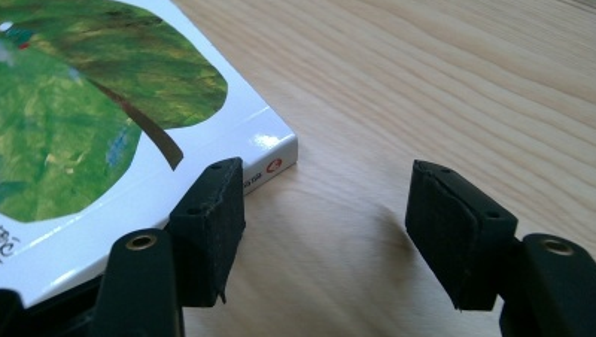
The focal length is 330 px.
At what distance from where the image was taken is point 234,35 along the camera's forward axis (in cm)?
15.4

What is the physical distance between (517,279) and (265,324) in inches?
2.64

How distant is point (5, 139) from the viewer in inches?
3.60

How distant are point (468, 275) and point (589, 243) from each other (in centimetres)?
7.5

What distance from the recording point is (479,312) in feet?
0.32

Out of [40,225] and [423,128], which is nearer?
[40,225]

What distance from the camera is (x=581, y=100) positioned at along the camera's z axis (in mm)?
139

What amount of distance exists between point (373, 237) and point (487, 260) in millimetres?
45

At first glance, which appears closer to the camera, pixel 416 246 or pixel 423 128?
pixel 416 246

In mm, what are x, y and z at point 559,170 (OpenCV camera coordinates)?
(100, 1, 122)

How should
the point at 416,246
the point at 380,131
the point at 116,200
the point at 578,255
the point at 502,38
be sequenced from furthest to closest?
the point at 502,38 > the point at 380,131 > the point at 416,246 > the point at 116,200 > the point at 578,255

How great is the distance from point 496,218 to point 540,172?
0.08 m

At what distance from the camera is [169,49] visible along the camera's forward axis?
0.380 feet

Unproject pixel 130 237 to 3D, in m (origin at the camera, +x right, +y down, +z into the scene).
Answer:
(-0.033, 0.014, 0.064)

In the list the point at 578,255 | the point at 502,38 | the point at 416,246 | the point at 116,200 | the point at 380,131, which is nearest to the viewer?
the point at 578,255

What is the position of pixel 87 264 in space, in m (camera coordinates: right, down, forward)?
(-0.050, 0.023, 0.077)

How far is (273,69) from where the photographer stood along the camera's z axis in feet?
0.47

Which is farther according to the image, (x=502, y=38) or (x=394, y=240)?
(x=502, y=38)

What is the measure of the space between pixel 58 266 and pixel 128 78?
6.0cm

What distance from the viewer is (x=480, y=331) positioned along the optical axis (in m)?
0.10

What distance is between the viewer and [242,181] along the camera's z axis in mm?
88

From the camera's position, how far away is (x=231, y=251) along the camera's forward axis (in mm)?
80
